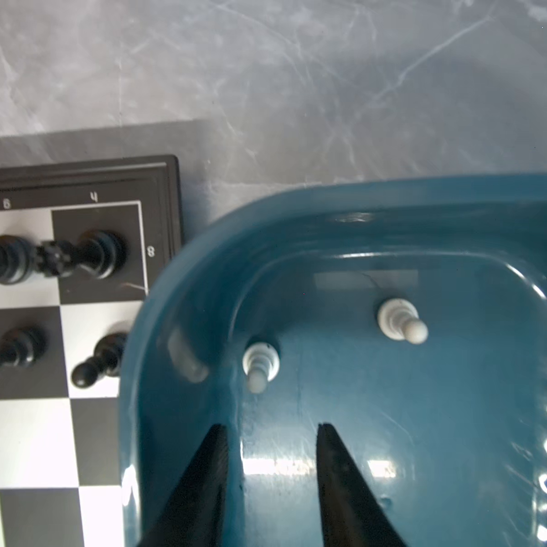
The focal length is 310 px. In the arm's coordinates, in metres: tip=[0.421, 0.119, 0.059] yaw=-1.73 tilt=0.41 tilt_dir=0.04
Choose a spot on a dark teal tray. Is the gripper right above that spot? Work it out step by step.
Dark teal tray: at (459, 198)
Going straight down, the gripper lands at: (275, 382)
Error right in the image ≈ 0.043 m
Error up in the image ≈ 0.066 m
Image right, in the arm's axes = (cos(yaw), sin(yaw)) = (cos(-1.73), sin(-1.73)) = (-0.159, -0.987)
Image up, in the arm's axes = (-sin(yaw), cos(yaw)) = (0.987, -0.159)
Move = error right × image right + error up × image up = 0.043 × (-0.159, -0.987) + 0.066 × (0.987, -0.159) = (0.058, -0.053) m
New position = tip + move = (0.421, 0.119) + (0.058, -0.053) = (0.479, 0.066) m
Distance to move = √(0.058² + (-0.053)²) = 0.079 m
Lined up (within 0.02 m)? 0.079 ≥ 0.02, so no
